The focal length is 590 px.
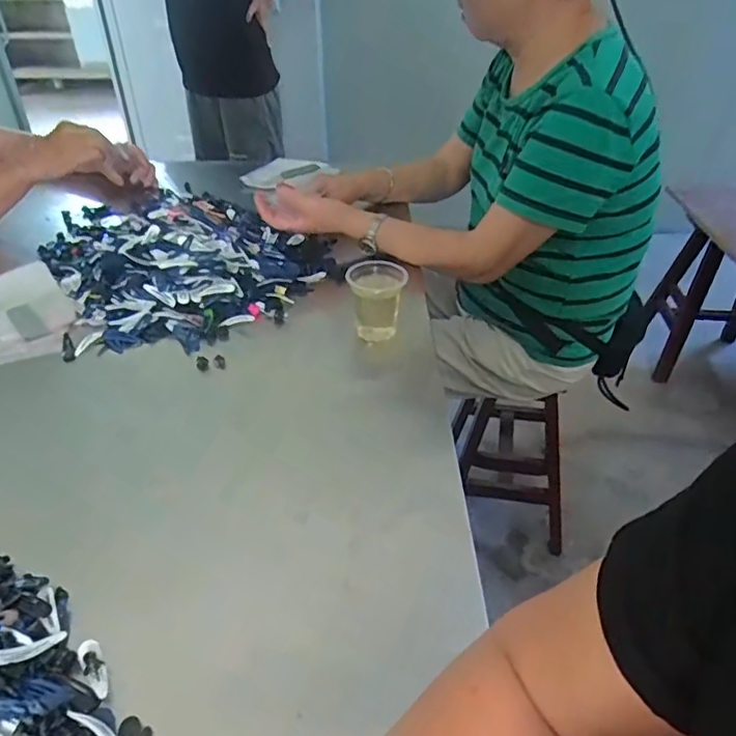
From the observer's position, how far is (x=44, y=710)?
14.31 inches

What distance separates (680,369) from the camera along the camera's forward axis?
7.320 ft

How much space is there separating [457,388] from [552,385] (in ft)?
0.557

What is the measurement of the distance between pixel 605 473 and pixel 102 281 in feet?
4.816

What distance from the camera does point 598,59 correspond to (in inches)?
30.81

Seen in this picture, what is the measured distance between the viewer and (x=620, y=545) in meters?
0.291

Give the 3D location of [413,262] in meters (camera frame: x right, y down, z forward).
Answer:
(0.069, -0.160, 0.893)

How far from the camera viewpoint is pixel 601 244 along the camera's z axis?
2.923ft

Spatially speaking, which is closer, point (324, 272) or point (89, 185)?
point (324, 272)

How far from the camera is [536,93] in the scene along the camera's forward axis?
78.4cm

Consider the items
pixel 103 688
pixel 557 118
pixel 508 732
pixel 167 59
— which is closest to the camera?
pixel 508 732

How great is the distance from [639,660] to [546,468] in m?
1.163

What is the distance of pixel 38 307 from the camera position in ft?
2.432

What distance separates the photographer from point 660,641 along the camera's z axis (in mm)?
228

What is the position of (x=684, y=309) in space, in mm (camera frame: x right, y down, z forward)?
(1215, -225, 2252)

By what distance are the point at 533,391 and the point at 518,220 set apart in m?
0.382

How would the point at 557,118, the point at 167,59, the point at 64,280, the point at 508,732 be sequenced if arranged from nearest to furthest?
1. the point at 508,732
2. the point at 557,118
3. the point at 64,280
4. the point at 167,59

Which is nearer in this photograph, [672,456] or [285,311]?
[285,311]

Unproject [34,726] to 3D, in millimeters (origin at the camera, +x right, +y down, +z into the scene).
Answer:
(-201, 216, 354)

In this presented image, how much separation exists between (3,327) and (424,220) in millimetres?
722

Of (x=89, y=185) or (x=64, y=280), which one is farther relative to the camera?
(x=89, y=185)

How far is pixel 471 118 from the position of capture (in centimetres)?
103.3

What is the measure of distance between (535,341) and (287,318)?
1.531 ft
